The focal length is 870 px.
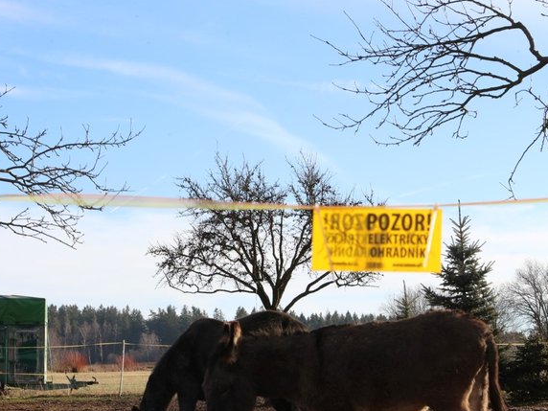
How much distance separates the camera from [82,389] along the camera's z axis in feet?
99.4

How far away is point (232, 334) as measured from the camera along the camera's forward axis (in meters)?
8.15

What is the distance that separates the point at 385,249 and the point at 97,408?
1441 centimetres

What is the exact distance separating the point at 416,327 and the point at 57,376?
1469 inches

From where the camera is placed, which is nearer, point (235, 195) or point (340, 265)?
point (340, 265)

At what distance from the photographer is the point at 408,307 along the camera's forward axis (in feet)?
77.6

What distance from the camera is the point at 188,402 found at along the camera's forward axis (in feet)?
34.8

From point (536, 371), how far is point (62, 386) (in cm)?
1827

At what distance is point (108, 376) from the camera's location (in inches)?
1691

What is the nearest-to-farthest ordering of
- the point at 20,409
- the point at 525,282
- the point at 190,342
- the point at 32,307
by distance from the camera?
the point at 190,342
the point at 20,409
the point at 32,307
the point at 525,282

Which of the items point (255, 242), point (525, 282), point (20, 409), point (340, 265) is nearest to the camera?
point (340, 265)

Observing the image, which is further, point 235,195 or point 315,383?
point 235,195

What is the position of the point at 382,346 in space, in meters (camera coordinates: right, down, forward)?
(0.91, 1.19, 7.36)

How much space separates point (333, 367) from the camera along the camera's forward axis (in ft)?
24.3

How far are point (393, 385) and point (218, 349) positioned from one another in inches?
74.1

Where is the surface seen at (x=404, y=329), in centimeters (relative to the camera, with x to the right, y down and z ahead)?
(111, 105, 744)

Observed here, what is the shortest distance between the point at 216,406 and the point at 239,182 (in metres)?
19.7

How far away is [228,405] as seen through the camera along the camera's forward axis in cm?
828

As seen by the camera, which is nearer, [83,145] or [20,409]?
[83,145]

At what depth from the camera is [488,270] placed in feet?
71.3

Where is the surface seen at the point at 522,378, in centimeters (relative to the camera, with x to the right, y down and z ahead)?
(562, 394, 2001)

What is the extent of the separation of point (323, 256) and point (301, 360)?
218 centimetres

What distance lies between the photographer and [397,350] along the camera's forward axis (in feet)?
23.9
